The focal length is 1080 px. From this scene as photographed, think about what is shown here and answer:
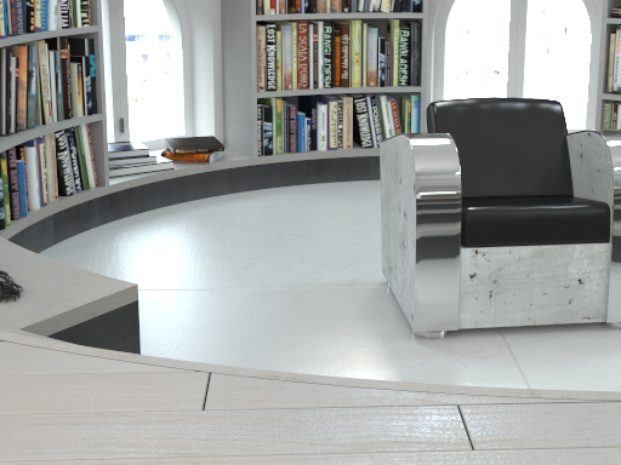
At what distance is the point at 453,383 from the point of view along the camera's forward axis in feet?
10.6

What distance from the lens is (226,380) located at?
61.1 inches

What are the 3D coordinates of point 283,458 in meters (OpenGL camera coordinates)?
(-0.03, -0.27, -1.33)

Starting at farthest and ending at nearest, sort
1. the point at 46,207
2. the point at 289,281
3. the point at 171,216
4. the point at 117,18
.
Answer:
the point at 117,18, the point at 171,216, the point at 46,207, the point at 289,281

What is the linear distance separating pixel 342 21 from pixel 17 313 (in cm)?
379

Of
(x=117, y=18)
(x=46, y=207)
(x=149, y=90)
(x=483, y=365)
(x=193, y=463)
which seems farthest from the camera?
(x=149, y=90)

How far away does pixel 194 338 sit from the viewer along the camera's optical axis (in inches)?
142

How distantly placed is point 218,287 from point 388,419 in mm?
2718

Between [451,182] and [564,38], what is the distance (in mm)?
28224

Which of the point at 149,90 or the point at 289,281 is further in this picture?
the point at 149,90

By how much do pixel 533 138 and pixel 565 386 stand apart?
1.10 m

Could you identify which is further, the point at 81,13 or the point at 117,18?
the point at 117,18

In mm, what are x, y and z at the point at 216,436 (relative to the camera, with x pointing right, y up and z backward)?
(-118, -258, -1385)

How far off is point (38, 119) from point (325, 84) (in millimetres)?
1658

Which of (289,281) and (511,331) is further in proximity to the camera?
(289,281)

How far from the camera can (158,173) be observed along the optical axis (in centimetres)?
521

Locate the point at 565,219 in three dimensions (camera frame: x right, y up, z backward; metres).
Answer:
(0.85, 0.04, -3.52)

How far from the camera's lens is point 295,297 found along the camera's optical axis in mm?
3993

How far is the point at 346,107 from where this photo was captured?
225 inches

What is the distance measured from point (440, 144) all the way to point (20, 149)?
6.13ft

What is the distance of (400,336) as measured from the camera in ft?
11.8

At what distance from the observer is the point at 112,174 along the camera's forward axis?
513 cm

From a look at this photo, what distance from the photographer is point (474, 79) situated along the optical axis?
99.2 feet
